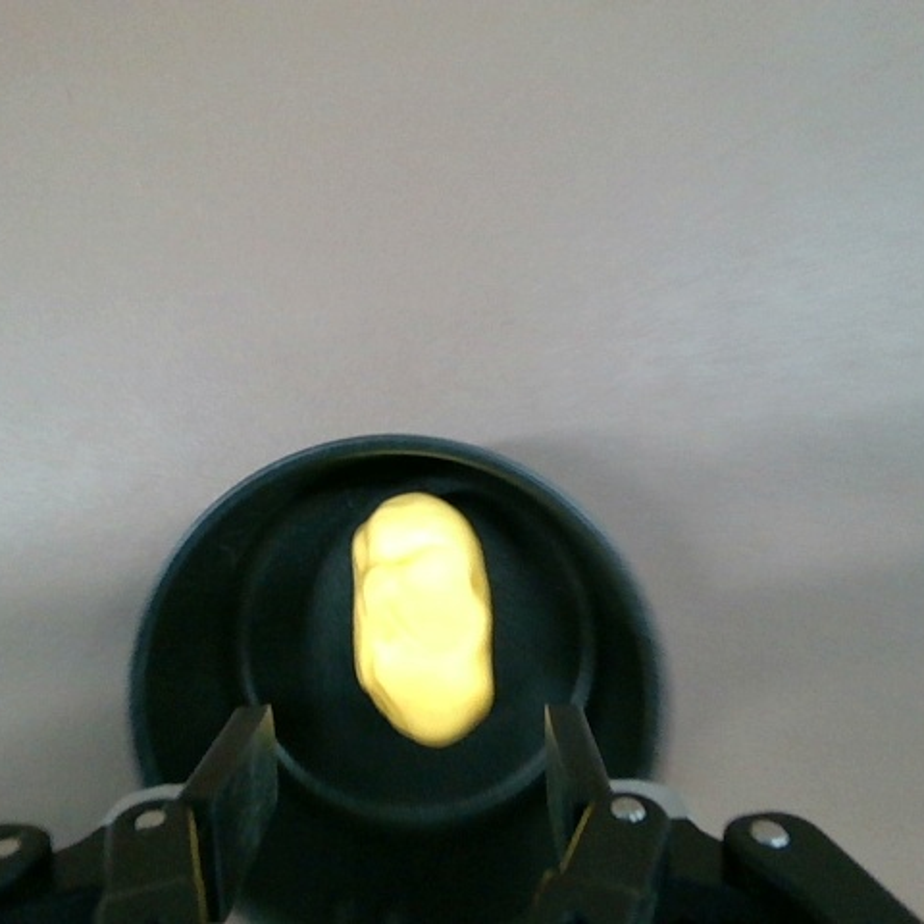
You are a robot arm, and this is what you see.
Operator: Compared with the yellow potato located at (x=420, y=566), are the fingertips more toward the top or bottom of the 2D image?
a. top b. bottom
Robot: b. bottom
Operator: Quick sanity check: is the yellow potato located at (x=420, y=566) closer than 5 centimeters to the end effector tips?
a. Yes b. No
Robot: b. No
